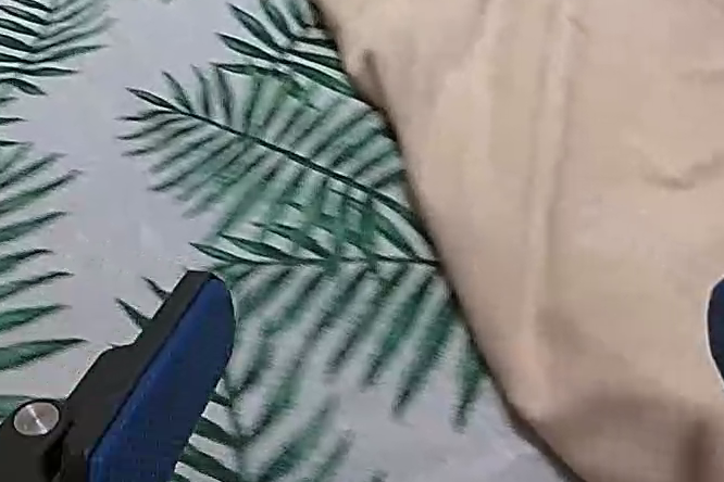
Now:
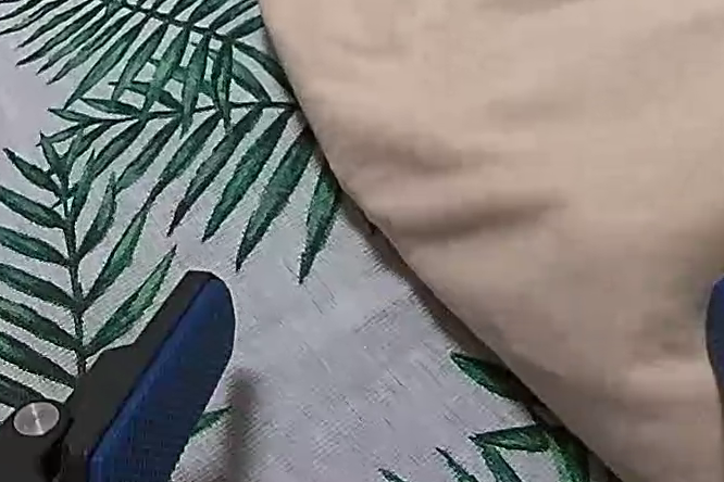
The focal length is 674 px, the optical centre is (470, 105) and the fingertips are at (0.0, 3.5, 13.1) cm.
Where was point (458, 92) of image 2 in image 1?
[580, 251]
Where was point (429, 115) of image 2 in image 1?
[555, 273]
